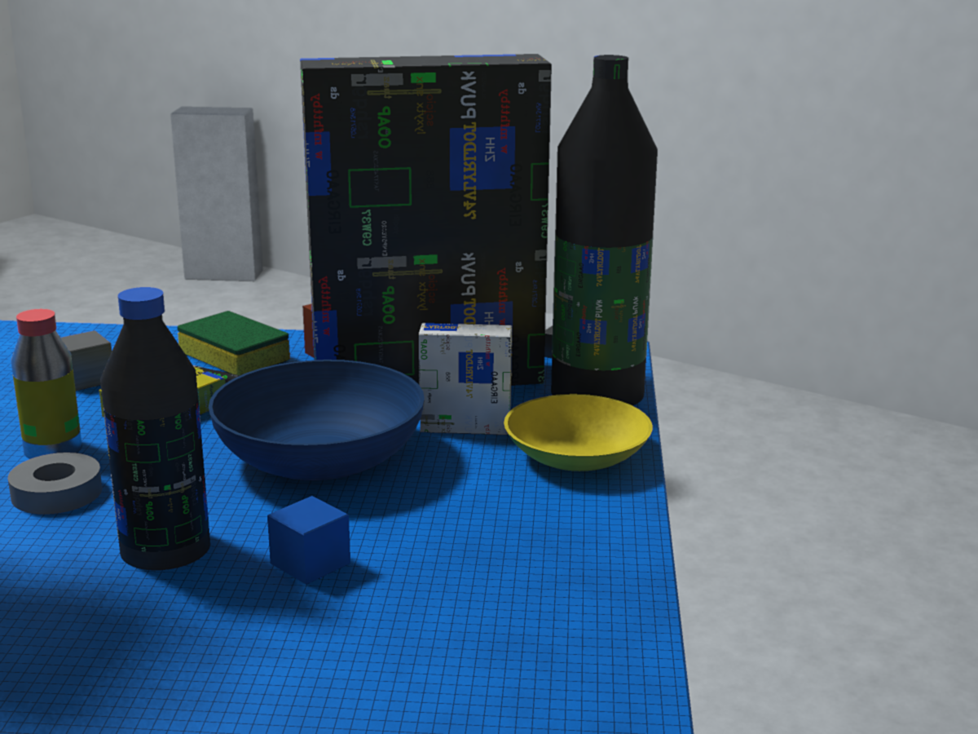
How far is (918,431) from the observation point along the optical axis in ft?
10.589

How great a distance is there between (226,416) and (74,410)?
12.7 centimetres

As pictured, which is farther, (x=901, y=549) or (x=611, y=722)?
(x=901, y=549)

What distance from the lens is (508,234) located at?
46.70 inches

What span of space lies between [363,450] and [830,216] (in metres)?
2.500

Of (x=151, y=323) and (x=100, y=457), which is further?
(x=100, y=457)

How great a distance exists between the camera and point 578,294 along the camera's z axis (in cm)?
115.6

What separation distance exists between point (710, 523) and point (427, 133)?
181.0 centimetres

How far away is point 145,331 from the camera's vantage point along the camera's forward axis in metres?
0.879

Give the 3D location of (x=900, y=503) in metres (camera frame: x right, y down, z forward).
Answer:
(0.908, 0.301, 2.876)

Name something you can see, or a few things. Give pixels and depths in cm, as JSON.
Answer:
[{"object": "box", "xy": [465, 378], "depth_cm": 112.2}]

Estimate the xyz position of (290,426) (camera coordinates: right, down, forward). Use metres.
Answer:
(-0.173, 0.052, 1.133)

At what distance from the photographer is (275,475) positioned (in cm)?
103.6

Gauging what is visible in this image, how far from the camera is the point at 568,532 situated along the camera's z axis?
980mm

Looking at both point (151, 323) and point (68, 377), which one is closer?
point (151, 323)

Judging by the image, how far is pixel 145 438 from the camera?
887mm

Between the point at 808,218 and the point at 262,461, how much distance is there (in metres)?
2.541

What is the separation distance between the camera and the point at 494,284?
1.202 m
